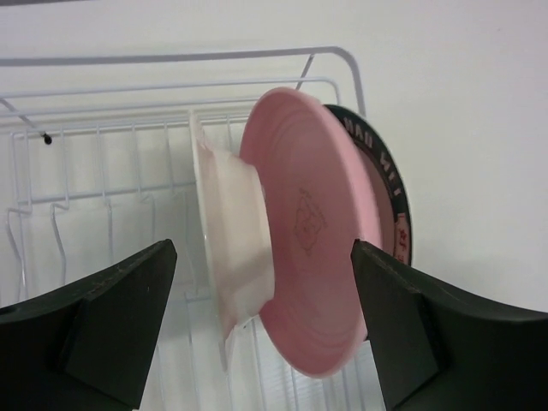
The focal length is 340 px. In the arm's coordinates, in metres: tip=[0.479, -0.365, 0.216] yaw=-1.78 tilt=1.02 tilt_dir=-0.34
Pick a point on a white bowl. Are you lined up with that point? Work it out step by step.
White bowl: at (224, 231)
Going straight down, the gripper lands at: (250, 248)
Error right in the picture ~ -0.014 m
Error up in the picture ~ 0.008 m
Picture right, in the arm's axes = (cos(yaw), sin(yaw)) = (cos(-1.78), sin(-1.78)) = (-0.208, -0.978)
Picture up, in the arm's axes = (-sin(yaw), cos(yaw)) = (0.978, -0.208)
Move = error right * picture right + error up * picture up = -0.014 * (-0.208, -0.978) + 0.008 * (0.978, -0.208) = (0.011, 0.012) m
Goal = tip + move = (0.479, -0.365) + (0.011, 0.012) = (0.490, -0.353) m
Distance to move = sqrt(0.011**2 + 0.012**2) = 0.016 m
Lined up (within 0.02 m)? 0.016 < 0.02, so yes
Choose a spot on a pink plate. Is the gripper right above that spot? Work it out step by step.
Pink plate: at (312, 231)
Going straight down, the gripper lands at: (250, 248)
Error right in the picture ~ 0.052 m
Error up in the picture ~ 0.012 m
Picture right, in the arm's axes = (cos(yaw), sin(yaw)) = (cos(-1.78), sin(-1.78)) = (-0.208, -0.978)
Picture up, in the arm's axes = (-sin(yaw), cos(yaw)) = (0.978, -0.208)
Move = error right * picture right + error up * picture up = 0.052 * (-0.208, -0.978) + 0.012 * (0.978, -0.208) = (0.001, -0.053) m
Goal = tip + move = (0.479, -0.365) + (0.001, -0.053) = (0.480, -0.418) m
Distance to move = sqrt(0.001**2 + (-0.053)**2) = 0.053 m
Lined up (within 0.02 m)? 0.053 >= 0.02, so no
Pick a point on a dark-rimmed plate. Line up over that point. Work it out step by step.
Dark-rimmed plate: at (392, 193)
Going straight down, the gripper lands at: (250, 248)
Error right in the picture ~ 0.084 m
Error up in the picture ~ 0.032 m
Picture right, in the arm's axes = (cos(yaw), sin(yaw)) = (cos(-1.78), sin(-1.78)) = (-0.208, -0.978)
Picture up, in the arm's axes = (-sin(yaw), cos(yaw)) = (0.978, -0.208)
Move = error right * picture right + error up * picture up = 0.084 * (-0.208, -0.978) + 0.032 * (0.978, -0.208) = (0.014, -0.089) m
Goal = tip + move = (0.479, -0.365) + (0.014, -0.089) = (0.493, -0.454) m
Distance to move = sqrt(0.014**2 + (-0.089)**2) = 0.090 m
Already lined up (within 0.02 m)? 0.090 >= 0.02, so no
